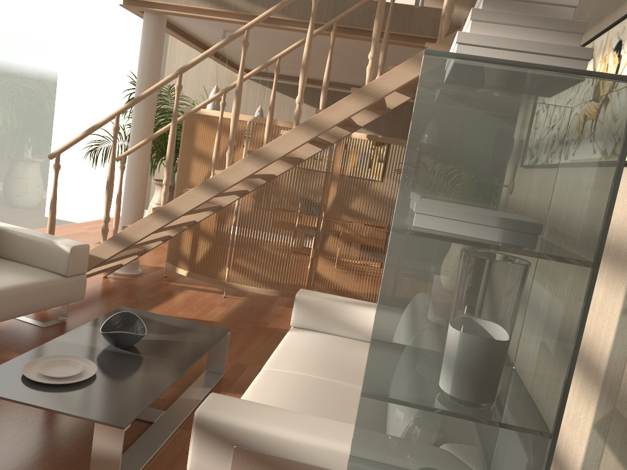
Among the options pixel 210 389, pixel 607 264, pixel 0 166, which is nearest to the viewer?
pixel 607 264

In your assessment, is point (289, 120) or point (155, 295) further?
point (289, 120)

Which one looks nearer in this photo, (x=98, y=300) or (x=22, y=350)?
(x=22, y=350)

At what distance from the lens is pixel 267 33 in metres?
5.26

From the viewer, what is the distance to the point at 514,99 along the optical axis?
920 millimetres

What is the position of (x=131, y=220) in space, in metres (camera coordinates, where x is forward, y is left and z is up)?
(5.11, 1.71, 0.14)

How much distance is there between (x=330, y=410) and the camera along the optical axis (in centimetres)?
217

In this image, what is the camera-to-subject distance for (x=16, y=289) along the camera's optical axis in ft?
10.2

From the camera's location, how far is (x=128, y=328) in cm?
285

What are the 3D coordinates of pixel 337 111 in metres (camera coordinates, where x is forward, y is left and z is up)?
(3.50, -0.16, 0.80)

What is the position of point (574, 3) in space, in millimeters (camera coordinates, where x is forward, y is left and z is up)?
(962, -462, 410)

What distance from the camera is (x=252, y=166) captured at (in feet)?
11.9

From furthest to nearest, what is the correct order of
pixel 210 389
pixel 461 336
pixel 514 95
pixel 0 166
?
1. pixel 0 166
2. pixel 210 389
3. pixel 461 336
4. pixel 514 95

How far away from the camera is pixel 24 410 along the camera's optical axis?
2555 mm

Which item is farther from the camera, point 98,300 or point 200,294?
point 200,294

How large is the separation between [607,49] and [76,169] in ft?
21.7

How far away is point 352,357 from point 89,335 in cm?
136

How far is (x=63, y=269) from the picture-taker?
3471mm

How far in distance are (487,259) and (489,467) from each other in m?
0.39

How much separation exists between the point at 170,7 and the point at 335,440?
14.0 ft

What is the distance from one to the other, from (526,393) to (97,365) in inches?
80.7

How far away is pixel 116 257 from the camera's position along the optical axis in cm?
435

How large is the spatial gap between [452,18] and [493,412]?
399cm
